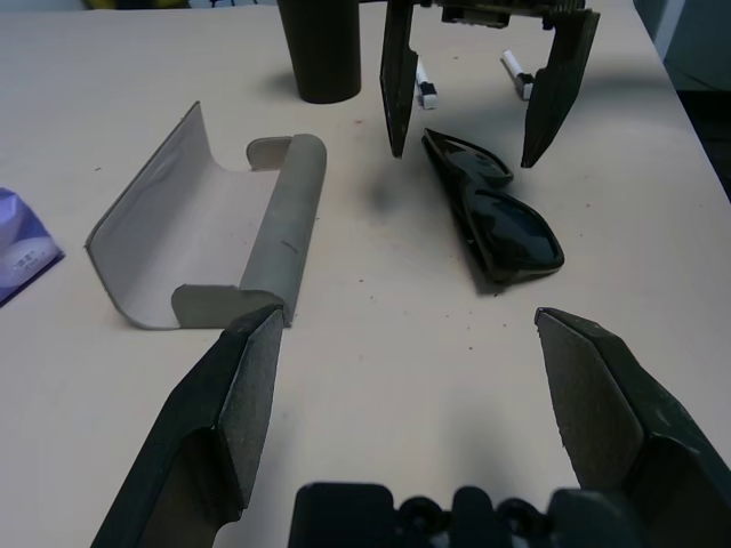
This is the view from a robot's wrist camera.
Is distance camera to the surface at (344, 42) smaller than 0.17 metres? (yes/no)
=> No
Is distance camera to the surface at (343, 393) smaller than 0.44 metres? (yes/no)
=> Yes
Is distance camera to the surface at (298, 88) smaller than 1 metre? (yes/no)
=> Yes
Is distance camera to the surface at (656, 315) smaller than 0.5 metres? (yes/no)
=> Yes
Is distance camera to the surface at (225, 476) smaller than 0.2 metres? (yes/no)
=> Yes
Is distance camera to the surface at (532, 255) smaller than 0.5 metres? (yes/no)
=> Yes
